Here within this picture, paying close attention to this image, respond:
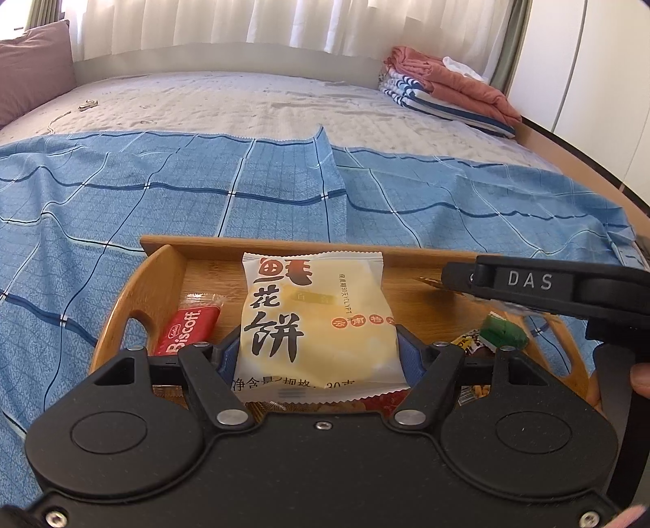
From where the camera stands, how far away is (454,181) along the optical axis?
461 millimetres

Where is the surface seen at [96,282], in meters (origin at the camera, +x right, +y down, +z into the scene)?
(-0.189, 0.021, 0.200)

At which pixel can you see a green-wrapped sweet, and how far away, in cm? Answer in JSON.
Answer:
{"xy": [502, 331], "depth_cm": 20.8}

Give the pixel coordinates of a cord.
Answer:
(85,106)

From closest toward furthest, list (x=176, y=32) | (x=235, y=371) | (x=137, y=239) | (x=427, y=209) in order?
(x=235, y=371) → (x=137, y=239) → (x=427, y=209) → (x=176, y=32)

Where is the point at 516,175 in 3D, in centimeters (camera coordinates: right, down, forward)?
(47.1, -19.7, 61.5)

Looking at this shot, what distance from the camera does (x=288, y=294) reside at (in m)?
0.15

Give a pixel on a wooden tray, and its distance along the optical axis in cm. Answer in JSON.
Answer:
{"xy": [284, 246], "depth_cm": 24.9}

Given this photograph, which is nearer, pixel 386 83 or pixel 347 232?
pixel 347 232

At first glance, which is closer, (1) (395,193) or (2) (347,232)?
(2) (347,232)

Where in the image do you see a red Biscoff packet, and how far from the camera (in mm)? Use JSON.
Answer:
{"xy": [189, 331], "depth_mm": 166}

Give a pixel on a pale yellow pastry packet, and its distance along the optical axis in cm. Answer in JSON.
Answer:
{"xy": [317, 317], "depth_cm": 14.1}

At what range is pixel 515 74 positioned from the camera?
1.06 metres

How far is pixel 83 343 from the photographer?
0.495ft

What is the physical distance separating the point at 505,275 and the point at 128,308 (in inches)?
8.02

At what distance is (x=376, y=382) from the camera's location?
12.0cm

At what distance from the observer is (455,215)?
1.261ft

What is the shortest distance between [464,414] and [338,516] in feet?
0.12

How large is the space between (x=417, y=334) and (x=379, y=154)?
1.321 feet

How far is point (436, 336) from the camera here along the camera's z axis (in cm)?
22.7

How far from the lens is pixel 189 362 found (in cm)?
8.4

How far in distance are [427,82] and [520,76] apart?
1.965ft

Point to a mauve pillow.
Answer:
[33,69]
